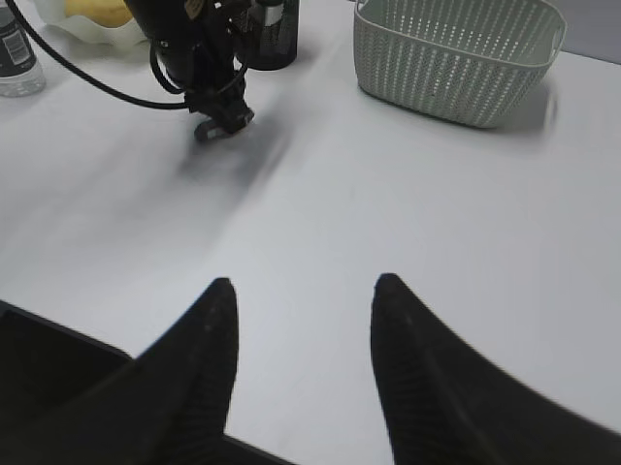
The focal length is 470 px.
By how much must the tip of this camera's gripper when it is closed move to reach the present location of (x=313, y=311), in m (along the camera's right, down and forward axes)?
(0.002, 0.047, 0.237)

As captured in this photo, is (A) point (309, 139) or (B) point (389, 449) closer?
(B) point (389, 449)

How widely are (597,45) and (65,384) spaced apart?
66.0 centimetres

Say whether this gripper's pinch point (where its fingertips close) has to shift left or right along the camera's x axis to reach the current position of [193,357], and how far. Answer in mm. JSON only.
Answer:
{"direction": "left", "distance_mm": 19}

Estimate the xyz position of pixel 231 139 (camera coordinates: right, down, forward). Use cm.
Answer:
(-7.9, -7.4, 46.8)

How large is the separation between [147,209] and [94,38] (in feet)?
0.825

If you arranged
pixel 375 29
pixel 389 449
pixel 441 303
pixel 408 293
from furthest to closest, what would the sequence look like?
pixel 375 29 → pixel 441 303 → pixel 389 449 → pixel 408 293

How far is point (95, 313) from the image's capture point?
35.0cm

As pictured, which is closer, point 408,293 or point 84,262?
point 408,293

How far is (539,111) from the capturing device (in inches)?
20.48

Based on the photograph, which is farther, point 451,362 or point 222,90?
point 222,90

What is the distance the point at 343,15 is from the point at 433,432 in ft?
2.048

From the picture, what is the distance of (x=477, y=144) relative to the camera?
0.483 meters

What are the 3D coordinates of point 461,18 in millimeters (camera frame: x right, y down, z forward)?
(169, -223, 543)

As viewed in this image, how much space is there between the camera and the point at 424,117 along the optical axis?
506mm

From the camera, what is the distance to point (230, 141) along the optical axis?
1.530 feet

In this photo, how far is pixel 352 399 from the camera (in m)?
0.320

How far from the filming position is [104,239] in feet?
1.276

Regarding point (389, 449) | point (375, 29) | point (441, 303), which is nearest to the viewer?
point (389, 449)

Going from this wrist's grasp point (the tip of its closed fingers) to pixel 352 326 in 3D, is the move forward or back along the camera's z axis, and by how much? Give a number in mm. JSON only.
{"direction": "forward", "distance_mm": 231}

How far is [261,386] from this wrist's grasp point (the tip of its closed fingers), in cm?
22.3

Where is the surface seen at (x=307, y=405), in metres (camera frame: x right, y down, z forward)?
(-0.003, 0.126, 0.317)

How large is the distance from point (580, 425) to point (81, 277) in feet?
1.219

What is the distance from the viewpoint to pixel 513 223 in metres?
0.421

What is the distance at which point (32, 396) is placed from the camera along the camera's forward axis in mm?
310

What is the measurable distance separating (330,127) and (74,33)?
0.303 m

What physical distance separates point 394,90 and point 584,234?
22.6cm
